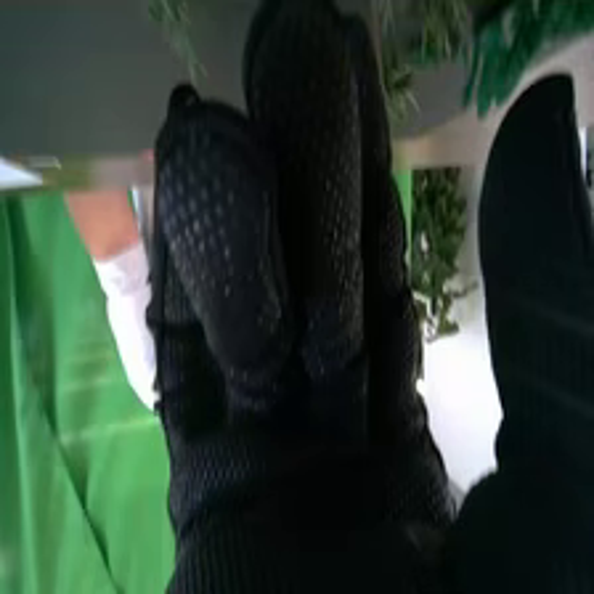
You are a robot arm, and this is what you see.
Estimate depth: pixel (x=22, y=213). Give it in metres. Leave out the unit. 1.110
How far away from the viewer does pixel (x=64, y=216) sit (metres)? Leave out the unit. 1.152
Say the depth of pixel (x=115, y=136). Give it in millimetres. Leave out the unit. 241
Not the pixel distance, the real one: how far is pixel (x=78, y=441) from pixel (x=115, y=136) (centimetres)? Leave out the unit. 125.8
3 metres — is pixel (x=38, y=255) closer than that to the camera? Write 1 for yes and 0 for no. 1
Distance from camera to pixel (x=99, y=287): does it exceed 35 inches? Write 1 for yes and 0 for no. 1
